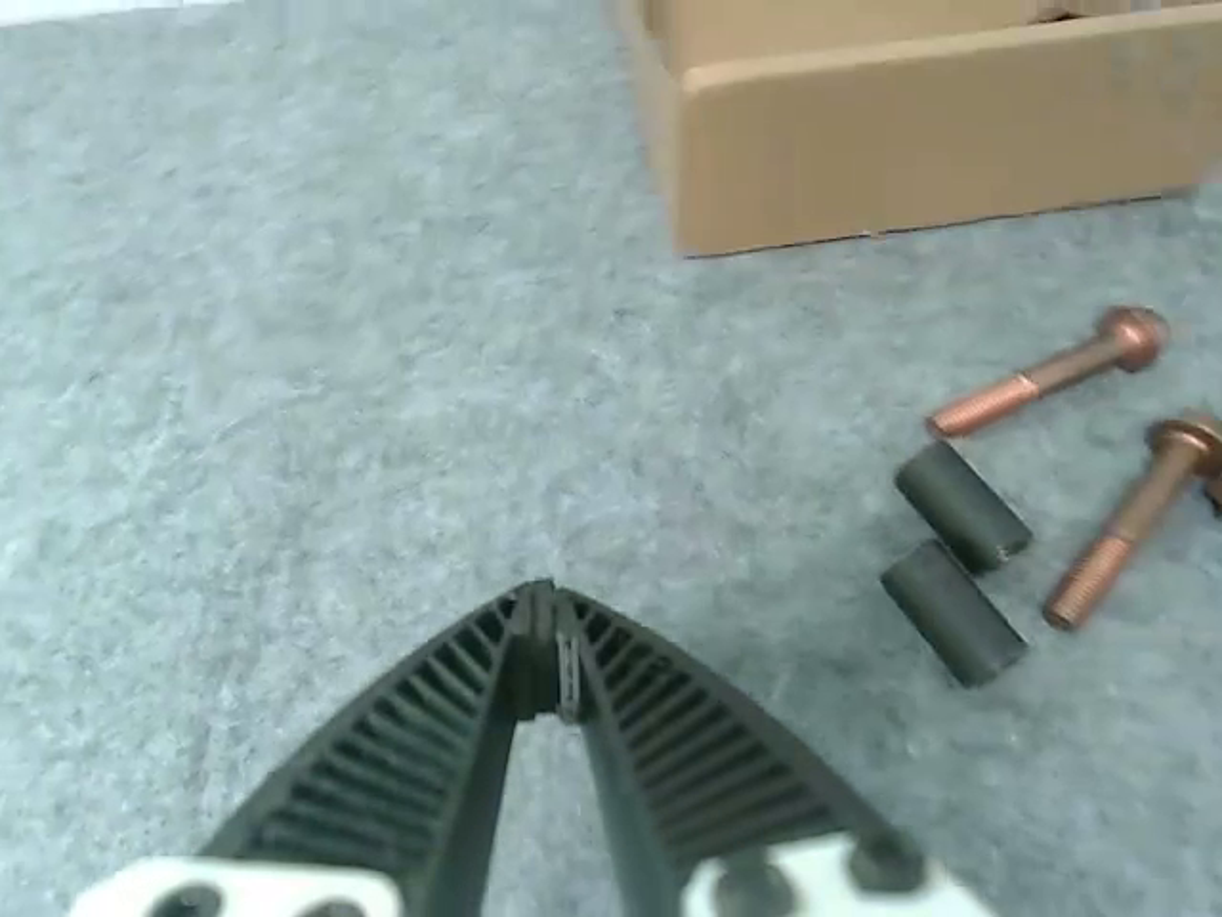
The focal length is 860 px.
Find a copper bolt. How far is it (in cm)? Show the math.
Pixel: (1131, 333)
Opposite edges: (952, 403), (1165, 324)
Span in pixels = sqrt((1165 - 952)^2 + (403 - 324)^2) = 227 px
Physical span: about 6.6 cm
Depth = focal length * physical span / span in pixels = 860 * 6.6 / 227 = 25.0 cm
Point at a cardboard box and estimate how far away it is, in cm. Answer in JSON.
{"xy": [804, 119], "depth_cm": 25.2}
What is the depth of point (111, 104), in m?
0.372
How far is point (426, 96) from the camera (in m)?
0.360
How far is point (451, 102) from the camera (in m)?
0.357
